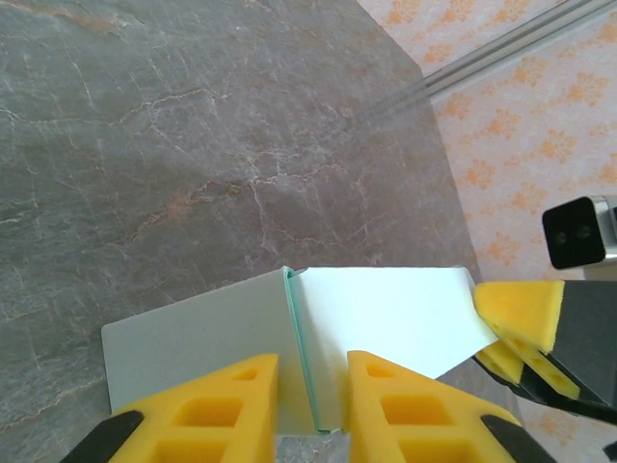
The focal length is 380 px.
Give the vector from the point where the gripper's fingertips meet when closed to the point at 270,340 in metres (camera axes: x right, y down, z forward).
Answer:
(-0.010, -0.007, 0.005)

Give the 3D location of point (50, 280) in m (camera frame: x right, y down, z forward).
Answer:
(-0.096, 0.018, 0.143)

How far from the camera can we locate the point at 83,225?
158 mm

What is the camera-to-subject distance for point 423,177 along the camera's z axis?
52.9cm

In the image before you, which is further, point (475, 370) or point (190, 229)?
point (475, 370)

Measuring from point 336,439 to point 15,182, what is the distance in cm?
22.3

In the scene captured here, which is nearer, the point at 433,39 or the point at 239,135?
the point at 239,135

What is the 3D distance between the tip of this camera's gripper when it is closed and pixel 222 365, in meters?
0.029

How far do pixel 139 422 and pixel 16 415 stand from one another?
0.320 ft

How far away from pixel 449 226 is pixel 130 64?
48.0 cm

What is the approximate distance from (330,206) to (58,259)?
207 millimetres

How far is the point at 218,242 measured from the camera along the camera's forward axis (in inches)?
8.33

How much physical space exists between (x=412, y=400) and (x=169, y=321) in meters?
0.084

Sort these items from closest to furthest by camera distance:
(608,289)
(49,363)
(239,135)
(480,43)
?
(49,363) < (608,289) < (239,135) < (480,43)

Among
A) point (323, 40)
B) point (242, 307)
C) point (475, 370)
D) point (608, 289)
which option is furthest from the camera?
point (475, 370)

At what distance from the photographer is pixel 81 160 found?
0.165m

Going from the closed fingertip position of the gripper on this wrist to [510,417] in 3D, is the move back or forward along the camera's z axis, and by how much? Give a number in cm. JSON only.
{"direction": "back", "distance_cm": 3.0}

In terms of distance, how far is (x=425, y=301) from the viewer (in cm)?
14.7

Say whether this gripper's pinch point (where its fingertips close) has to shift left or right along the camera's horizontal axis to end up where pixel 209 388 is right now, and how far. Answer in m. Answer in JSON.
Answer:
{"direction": "left", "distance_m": 0.019}

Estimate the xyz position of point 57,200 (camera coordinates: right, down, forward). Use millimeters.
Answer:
(-100, -13, 152)

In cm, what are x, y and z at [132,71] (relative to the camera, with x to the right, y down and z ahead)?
(-9.0, -8.5, 19.9)

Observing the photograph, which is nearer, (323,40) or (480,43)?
(323,40)

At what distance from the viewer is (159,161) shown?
19.6cm

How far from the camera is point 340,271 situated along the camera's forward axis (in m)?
0.111

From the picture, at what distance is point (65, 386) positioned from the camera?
0.137 m

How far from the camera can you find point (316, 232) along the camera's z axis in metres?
0.288

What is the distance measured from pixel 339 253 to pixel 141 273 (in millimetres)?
168
